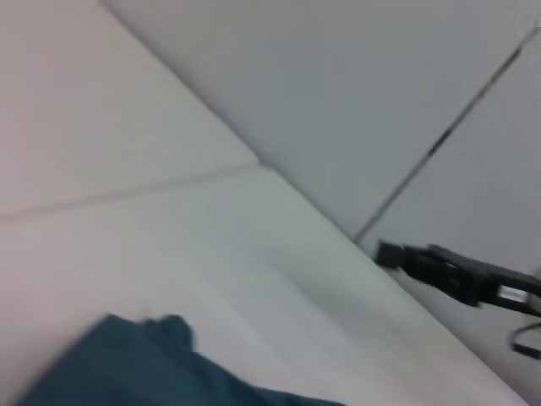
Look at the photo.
Query: Which one's nearer, the spot at pixel 432,211 or the spot at pixel 156,49?
Result: spot at pixel 432,211
Query: If you measured from the camera, would the spot at pixel 157,96 or the spot at pixel 533,297 be closer?
Result: spot at pixel 533,297
Query: What distance separates the spot at pixel 303,75 from the camera? (Unit: cm) Roughly is fine. Leave out the unit.
Result: 75
Query: What depth would a depth sensor at the camera report for the spot at pixel 345,155? (Unit: cm) Roughly is fine. Leave out the unit.
Result: 74
Query: From the camera, how far is the spot at pixel 437,327? (Unit: cm) Roughly is fine. Leave out the unit.
Result: 70
Query: Estimate, in the real 3D scene, the distance from the spot at pixel 157,96 to the spot at pixel 437,327. (Unit: cm) Roughly is fine. Leave out the unit.
Result: 52
